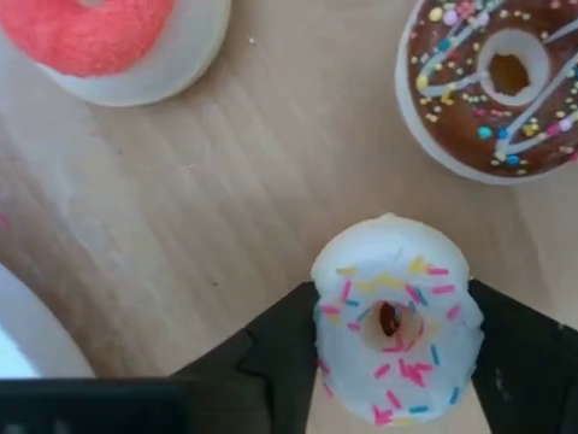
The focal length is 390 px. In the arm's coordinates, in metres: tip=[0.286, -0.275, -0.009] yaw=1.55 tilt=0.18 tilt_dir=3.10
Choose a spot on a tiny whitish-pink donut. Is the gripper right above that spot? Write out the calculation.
Tiny whitish-pink donut: at (396, 324)
Going straight down, the gripper lands at: (384, 289)
Gap right in the picture ~ 0.002 m
Gap up in the picture ~ -0.006 m
Picture right, in the arm's axes = (cos(yaw), sin(yaw)) = (cos(1.55), sin(1.55)) = (0.021, 1.000)
Picture up, in the arm's axes = (-sin(yaw), cos(yaw)) = (-1.000, 0.021)
Move = gap right * picture right + gap up * picture up = 0.002 * (0.021, 1.000) + (-0.006) * (-1.000, 0.021) = (0.006, 0.002) m
Goal = tip + move = (0.286, -0.275) + (0.006, 0.002) = (0.292, -0.273) m
Length of the move = sqrt(0.006**2 + 0.002**2) = 0.006 m
Lined up (within 0.02 m)? 0.006 < 0.02, so yes
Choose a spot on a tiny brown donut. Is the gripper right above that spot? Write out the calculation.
Tiny brown donut: at (514, 72)
Going straight down, the gripper lands at: (384, 289)
Gap right in the picture ~ 0.027 m
Gap up in the picture ~ 0.055 m
Picture right, in the arm's axes = (cos(yaw), sin(yaw)) = (cos(1.55), sin(1.55)) = (0.021, 1.000)
Picture up, in the arm's axes = (-sin(yaw), cos(yaw)) = (-1.000, 0.021)
Move = gap right * picture right + gap up * picture up = 0.027 * (0.021, 1.000) + 0.055 * (-1.000, 0.021) = (-0.054, 0.028) m
Goal = tip + move = (0.286, -0.275) + (-0.054, 0.028) = (0.232, -0.247) m
Length of the move = sqrt((-0.054)**2 + 0.028**2) = 0.061 m
Lined up (within 0.02 m)? 0.061 >= 0.02, so no
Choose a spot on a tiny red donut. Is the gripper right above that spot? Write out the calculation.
Tiny red donut: at (94, 30)
Going straight down, the gripper lands at: (384, 289)
Gap right in the picture ~ -0.059 m
Gap up in the picture ~ 0.062 m
Picture right, in the arm's axes = (cos(yaw), sin(yaw)) = (cos(1.55), sin(1.55)) = (0.021, 1.000)
Picture up, in the arm's axes = (-sin(yaw), cos(yaw)) = (-1.000, 0.021)
Move = gap right * picture right + gap up * picture up = -0.059 * (0.021, 1.000) + 0.062 * (-1.000, 0.021) = (-0.063, -0.058) m
Goal = tip + move = (0.286, -0.275) + (-0.063, -0.058) = (0.223, -0.333) m
Length of the move = sqrt((-0.063)**2 + (-0.058)**2) = 0.086 m
Lined up (within 0.02 m)? 0.086 >= 0.02, so no
